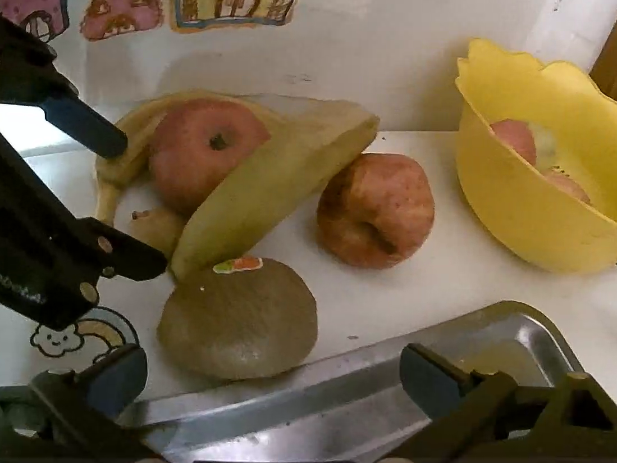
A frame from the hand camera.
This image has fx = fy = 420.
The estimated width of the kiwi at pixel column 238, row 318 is 1.7 inches.
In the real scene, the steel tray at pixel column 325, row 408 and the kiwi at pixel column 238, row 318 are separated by 2.5 inches, point to point.
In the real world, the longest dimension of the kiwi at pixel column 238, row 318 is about 2.6 inches.
